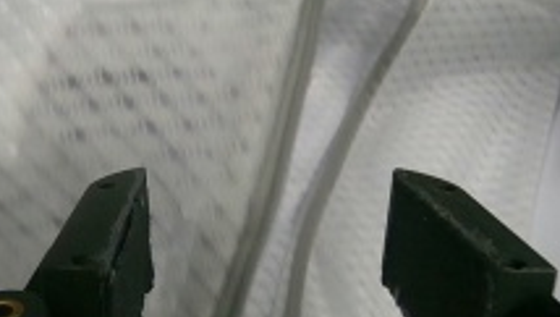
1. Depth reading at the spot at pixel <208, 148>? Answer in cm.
16.0
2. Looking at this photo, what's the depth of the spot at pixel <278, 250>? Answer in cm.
20.8
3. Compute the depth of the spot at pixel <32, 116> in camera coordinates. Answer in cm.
15.0
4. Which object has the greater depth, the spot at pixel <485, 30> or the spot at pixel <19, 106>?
spot at pixel <485, 30>
